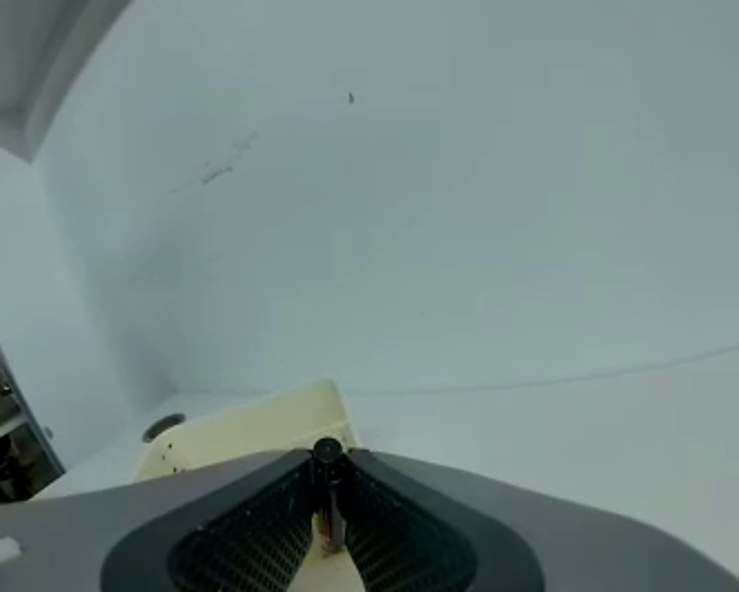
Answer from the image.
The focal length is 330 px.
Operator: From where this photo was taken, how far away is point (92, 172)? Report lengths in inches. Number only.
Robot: 17.4
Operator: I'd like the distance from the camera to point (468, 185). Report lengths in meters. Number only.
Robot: 0.262
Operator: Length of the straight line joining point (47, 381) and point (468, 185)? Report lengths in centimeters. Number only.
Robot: 86.8
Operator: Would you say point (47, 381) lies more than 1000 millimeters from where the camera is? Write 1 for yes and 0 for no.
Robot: 0
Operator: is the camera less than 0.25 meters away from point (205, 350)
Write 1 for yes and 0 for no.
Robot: 0
